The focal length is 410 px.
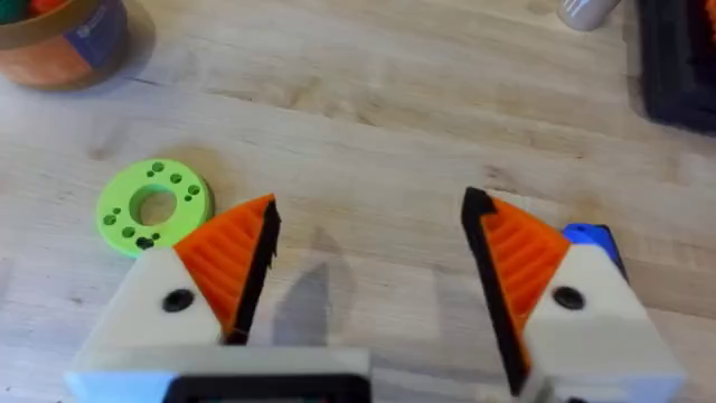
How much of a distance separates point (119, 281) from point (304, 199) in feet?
0.556

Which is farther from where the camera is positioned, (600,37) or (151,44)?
(600,37)

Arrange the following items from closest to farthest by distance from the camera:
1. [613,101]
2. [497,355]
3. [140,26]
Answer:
[497,355]
[140,26]
[613,101]

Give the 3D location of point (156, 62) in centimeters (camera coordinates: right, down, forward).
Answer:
(-21.5, -14.0, 42.6)

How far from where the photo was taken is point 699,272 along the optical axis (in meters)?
0.416

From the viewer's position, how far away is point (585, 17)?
494 mm

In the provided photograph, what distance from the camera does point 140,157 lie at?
383 mm

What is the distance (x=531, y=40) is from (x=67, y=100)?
520mm

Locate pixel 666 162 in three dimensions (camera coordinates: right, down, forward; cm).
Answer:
(34.5, -3.8, 46.4)

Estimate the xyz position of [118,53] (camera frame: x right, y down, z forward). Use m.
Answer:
(-0.234, -0.137, 0.390)

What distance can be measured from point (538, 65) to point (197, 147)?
0.402 meters

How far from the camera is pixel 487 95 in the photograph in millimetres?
468

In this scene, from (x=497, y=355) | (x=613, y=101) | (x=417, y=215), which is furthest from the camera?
(x=613, y=101)

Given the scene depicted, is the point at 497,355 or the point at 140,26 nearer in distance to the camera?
the point at 497,355

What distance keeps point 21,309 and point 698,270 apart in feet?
2.029

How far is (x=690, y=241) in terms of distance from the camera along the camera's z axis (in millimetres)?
429

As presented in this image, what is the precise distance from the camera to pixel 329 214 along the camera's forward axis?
388 millimetres

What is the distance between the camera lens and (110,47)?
14.60 inches

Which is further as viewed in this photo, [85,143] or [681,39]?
[681,39]

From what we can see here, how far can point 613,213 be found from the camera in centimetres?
42.9

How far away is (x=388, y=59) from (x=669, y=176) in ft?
1.121

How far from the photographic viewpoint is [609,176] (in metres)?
0.447

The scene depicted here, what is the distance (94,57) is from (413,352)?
0.383 m
